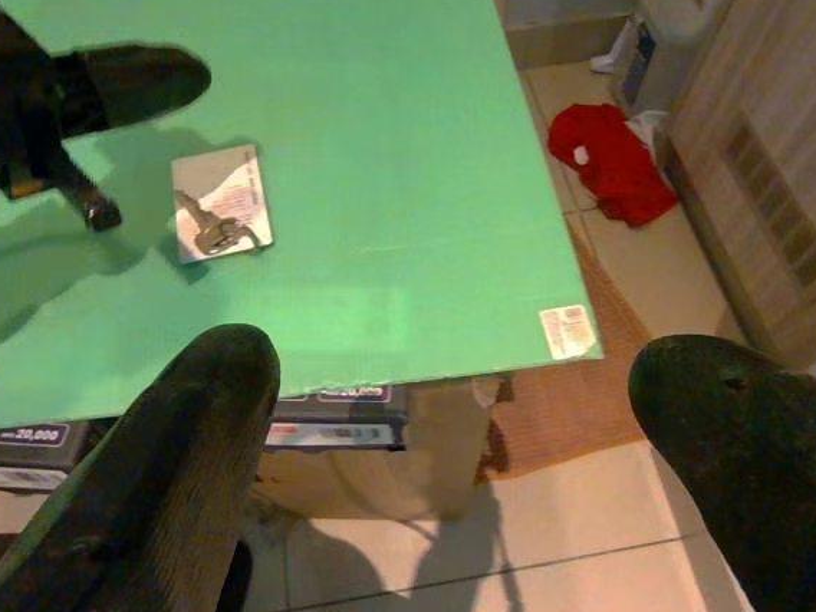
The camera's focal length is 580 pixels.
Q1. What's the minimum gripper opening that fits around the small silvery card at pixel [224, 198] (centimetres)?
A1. 5.1 cm

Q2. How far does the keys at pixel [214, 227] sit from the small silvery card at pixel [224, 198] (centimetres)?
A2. 2.1 cm

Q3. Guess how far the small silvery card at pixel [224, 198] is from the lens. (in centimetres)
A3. 33.3 cm

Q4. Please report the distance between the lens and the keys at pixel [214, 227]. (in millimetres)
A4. 323 mm

